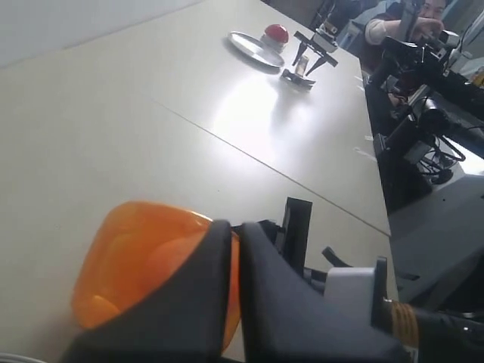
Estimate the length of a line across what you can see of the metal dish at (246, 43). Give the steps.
Physical size ≈ 15.4 cm
Edges: (229, 33), (282, 65)
Size in pixels = √((282 − 229)² + (65 − 33)²) = 62 px
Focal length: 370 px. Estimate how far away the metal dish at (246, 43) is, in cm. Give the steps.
Depth = focal length × physical size ÷ size in pixels = 370 × 15.4 ÷ 62 = 91.9 cm
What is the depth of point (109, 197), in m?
0.433
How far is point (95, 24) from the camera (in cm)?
66.0
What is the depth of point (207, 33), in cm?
88.7
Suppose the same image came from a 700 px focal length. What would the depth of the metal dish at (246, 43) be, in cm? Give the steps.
Depth = focal length × physical size ÷ size in pixels = 700 × 15.4 ÷ 62 = 173.9 cm
